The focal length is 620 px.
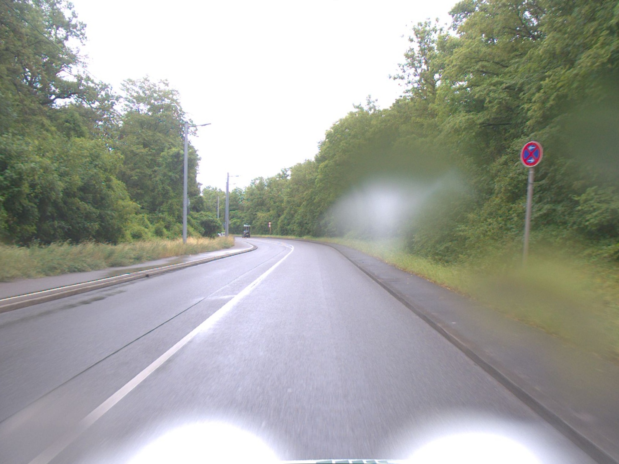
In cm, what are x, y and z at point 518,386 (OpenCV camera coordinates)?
(201, 142, 594)

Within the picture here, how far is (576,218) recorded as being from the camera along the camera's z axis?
16.6m

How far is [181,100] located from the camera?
68831mm

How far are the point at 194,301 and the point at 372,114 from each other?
2347 inches

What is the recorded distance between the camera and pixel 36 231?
24.2 metres

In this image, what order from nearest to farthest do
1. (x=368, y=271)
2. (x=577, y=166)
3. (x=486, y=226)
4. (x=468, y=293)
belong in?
(x=468, y=293)
(x=577, y=166)
(x=486, y=226)
(x=368, y=271)

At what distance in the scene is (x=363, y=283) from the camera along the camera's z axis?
17.9m

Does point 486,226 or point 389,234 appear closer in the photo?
point 486,226

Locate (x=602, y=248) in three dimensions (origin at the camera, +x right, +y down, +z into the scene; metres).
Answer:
(7.37, 0.40, 15.43)

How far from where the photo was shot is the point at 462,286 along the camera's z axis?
47.1 feet

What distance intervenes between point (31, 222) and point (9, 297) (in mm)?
12546

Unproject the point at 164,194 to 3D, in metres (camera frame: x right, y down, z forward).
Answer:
(-14.19, -3.53, 61.77)

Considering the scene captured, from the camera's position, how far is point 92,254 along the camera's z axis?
2416 centimetres

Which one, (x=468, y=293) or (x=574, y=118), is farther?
(x=574, y=118)

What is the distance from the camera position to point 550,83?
1787 cm

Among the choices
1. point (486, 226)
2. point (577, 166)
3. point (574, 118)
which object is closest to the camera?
point (577, 166)

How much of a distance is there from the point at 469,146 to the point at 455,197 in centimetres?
394

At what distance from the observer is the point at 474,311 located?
429 inches

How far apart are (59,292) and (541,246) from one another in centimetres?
1296

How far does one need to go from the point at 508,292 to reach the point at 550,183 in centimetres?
800

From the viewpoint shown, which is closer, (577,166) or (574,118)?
(577,166)

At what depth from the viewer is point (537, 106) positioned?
58.6ft

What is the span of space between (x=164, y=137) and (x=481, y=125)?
159ft
